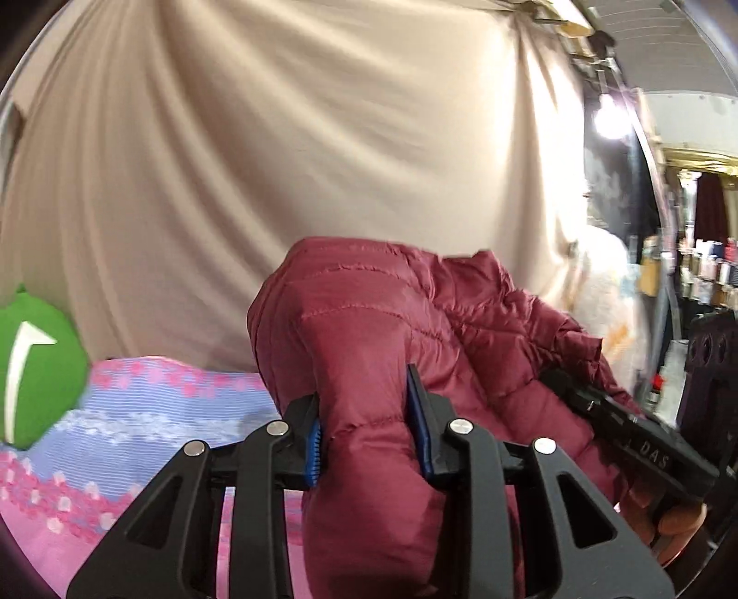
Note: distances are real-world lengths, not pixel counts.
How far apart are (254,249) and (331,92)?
0.298 metres

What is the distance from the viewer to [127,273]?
38.9 cm

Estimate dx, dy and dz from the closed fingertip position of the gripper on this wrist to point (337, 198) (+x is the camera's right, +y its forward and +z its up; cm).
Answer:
(-5.2, 32.7, 20.7)

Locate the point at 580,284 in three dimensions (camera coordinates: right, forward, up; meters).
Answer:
(0.631, 0.670, 0.048)

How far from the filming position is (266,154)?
0.384 m

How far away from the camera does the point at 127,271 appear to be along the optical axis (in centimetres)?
38.8

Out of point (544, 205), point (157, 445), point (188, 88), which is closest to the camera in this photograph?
point (188, 88)

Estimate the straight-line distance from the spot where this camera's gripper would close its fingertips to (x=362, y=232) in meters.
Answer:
0.403

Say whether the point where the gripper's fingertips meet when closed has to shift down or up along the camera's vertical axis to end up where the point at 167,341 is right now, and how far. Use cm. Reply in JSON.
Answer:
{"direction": "down", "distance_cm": 5.2}

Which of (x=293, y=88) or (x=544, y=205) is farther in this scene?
(x=544, y=205)

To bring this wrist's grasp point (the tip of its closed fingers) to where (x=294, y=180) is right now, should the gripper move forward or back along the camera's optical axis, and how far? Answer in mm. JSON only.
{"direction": "forward", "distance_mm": 289}

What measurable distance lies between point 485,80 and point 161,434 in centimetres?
97.1

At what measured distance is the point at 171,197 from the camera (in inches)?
14.37

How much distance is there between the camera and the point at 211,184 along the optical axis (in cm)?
38.2

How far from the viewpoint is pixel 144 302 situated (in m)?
0.426

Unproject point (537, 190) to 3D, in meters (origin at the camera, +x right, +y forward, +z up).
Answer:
(0.441, 0.602, 0.287)

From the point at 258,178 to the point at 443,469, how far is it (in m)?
0.459

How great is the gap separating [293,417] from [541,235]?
0.769 m

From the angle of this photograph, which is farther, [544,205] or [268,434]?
[544,205]

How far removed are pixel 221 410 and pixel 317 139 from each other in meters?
0.529

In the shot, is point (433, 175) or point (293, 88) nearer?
point (293, 88)

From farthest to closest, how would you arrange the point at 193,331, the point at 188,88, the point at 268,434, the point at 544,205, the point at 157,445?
1. the point at 544,205
2. the point at 193,331
3. the point at 157,445
4. the point at 188,88
5. the point at 268,434

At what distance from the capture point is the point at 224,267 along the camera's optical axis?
45.3 cm

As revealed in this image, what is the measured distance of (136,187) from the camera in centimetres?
33.1

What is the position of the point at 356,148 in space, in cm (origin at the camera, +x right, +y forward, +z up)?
(-1.9, 42.6, 25.5)

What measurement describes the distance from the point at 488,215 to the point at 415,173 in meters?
0.219

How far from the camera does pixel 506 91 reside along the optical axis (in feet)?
1.553
